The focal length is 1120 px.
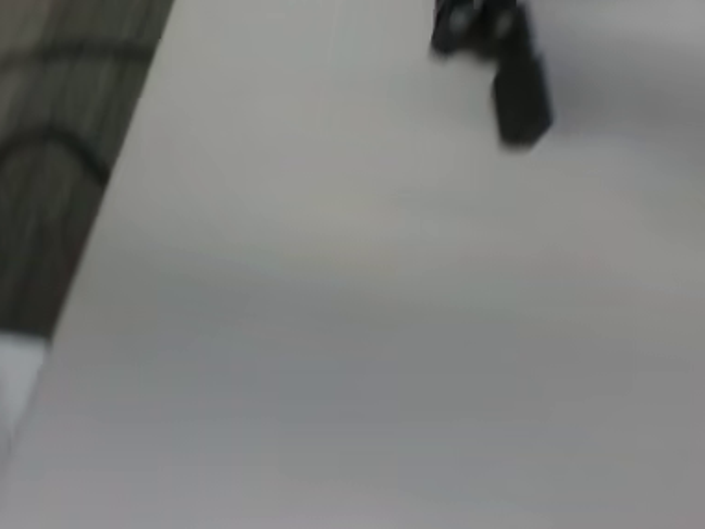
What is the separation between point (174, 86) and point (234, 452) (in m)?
0.131

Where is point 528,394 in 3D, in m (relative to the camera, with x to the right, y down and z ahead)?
(0.048, 0.035, 0.308)

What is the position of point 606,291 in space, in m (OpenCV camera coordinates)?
(0.072, 0.008, 0.323)

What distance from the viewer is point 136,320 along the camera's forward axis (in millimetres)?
324

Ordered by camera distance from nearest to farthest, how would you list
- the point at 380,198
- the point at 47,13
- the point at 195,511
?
1. the point at 195,511
2. the point at 380,198
3. the point at 47,13

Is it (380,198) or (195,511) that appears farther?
(380,198)

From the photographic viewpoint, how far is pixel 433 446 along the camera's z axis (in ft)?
0.991

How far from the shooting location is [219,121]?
36.0 cm

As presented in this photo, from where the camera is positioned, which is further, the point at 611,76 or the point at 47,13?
the point at 47,13

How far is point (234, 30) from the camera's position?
37.9cm

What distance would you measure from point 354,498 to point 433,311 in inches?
2.33

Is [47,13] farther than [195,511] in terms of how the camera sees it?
Yes

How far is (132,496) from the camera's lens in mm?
298

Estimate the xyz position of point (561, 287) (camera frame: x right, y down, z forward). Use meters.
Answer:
(0.060, 0.007, 0.324)

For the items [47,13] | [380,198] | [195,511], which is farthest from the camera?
[47,13]

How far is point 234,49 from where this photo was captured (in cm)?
37.4

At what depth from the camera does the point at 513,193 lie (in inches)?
13.43

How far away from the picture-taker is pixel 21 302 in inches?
49.59

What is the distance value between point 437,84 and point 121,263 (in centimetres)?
11.7

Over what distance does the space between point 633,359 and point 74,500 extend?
0.156 metres

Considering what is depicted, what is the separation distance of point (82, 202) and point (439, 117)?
102.6cm

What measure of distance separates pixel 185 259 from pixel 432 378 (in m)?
0.082

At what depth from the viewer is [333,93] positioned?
1.192 ft
